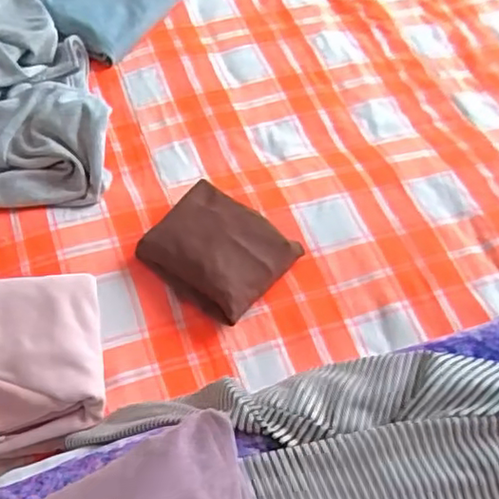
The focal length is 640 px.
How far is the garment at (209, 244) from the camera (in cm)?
82.4
